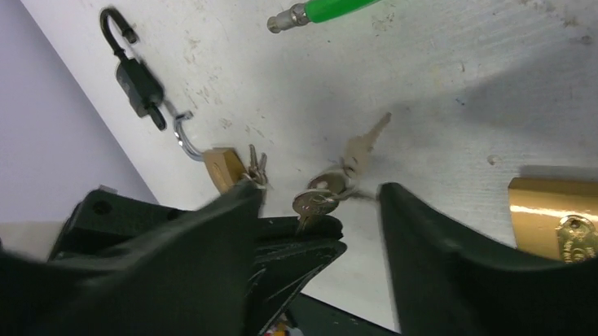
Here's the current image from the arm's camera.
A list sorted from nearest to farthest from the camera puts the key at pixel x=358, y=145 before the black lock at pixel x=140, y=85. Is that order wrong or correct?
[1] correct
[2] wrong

[1] correct

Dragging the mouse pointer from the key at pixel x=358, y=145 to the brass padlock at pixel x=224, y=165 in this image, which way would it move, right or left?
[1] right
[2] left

[2] left

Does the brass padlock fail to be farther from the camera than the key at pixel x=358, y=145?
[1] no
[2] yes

[1] no

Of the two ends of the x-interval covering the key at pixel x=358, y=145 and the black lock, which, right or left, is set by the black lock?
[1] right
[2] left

[2] left

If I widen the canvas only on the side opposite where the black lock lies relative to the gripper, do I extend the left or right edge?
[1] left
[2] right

[2] right

